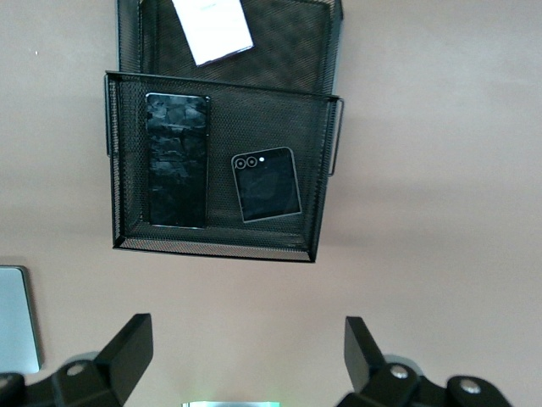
[request] Depth to point (515, 259), please. In inches, please. Round it. Write numbers in words.
[reply] Twenty-three inches.
[request] camera to point (379, 317) distance pls
In inches, please. Round it. Write numbers in words.
[reply] Twenty-four inches.
[request] Depth reading at point (482, 97), in inches? Round it. Write numbers in words.
[reply] Twenty inches.
[request] Can you tell how far point (80, 320) is from the camera, in inches? Round it. Write numbers in words.
[reply] Twenty-three inches.
[request] camera to point (394, 348) distance pls
In inches, please. Round it. Write numbers in words.
[reply] Twenty-five inches.
[request] is point (380, 313) more distant from the lens than point (498, 22)
Answer yes or no.
[reply] Yes.
